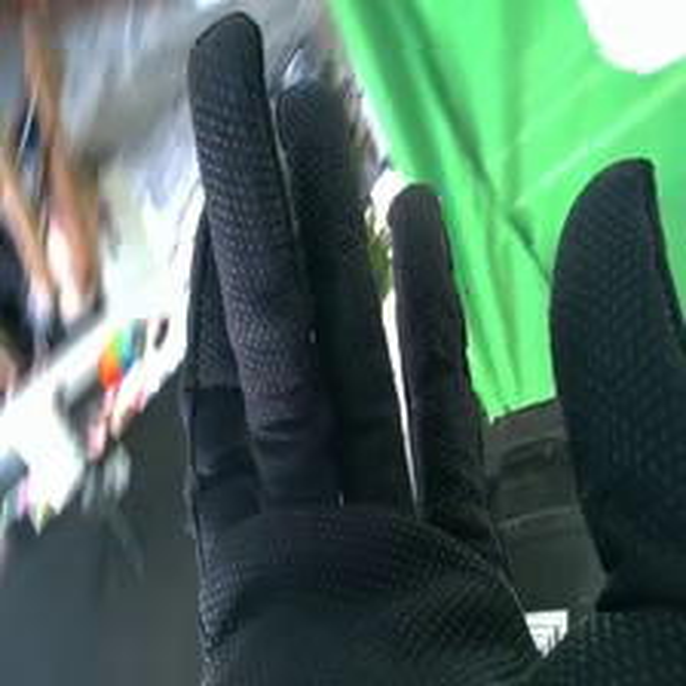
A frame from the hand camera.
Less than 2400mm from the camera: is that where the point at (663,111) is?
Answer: Yes.
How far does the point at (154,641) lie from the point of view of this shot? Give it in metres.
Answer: Around 0.657m.
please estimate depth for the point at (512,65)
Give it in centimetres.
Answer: Around 118.5cm.
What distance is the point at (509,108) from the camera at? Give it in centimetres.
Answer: Around 124.2cm.
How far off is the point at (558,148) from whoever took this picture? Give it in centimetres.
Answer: Around 121.2cm.
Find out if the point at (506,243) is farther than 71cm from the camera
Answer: Yes.
